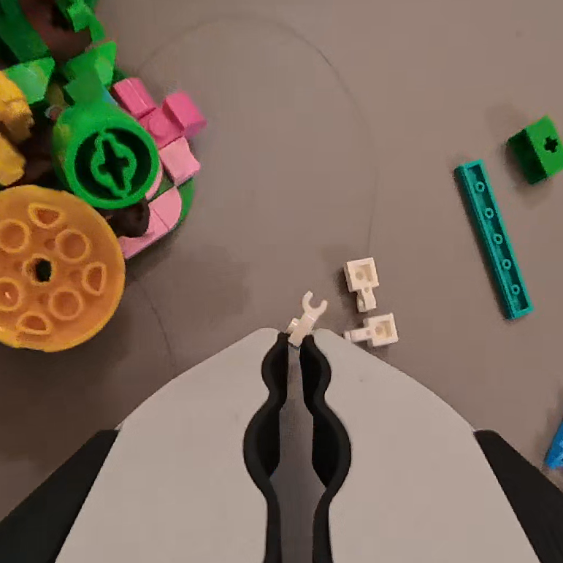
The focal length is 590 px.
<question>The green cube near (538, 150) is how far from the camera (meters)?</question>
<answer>The depth is 0.180 m.</answer>
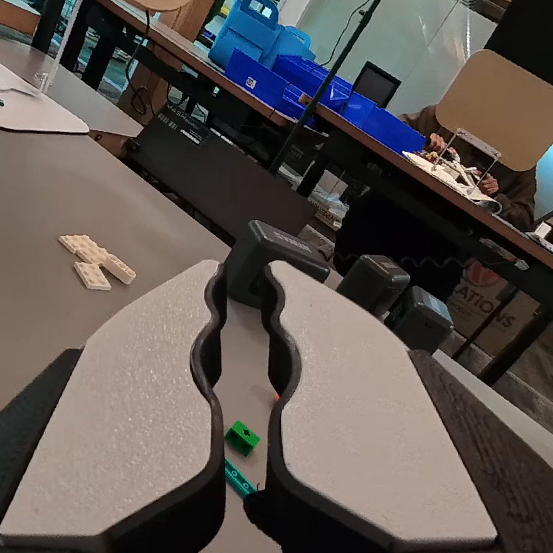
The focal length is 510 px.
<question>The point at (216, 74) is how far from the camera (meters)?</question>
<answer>The depth is 1.838 m.</answer>
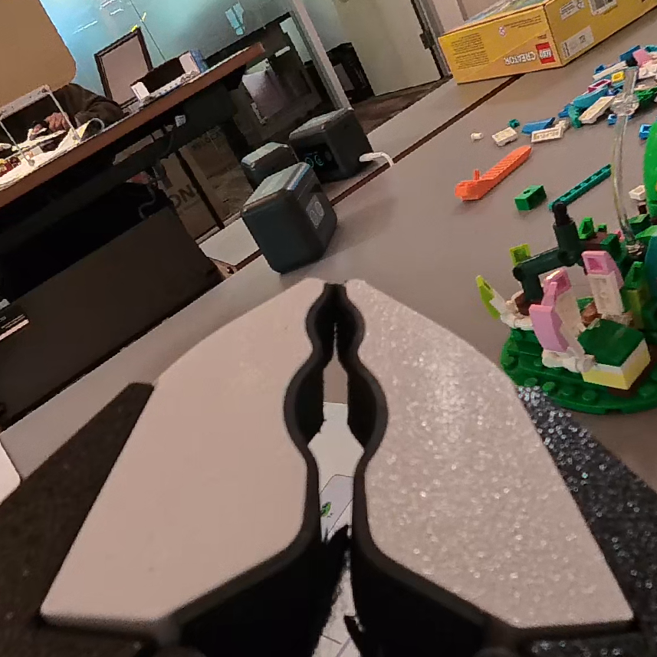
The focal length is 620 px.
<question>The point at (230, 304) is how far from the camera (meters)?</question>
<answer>The depth is 0.488 m.</answer>
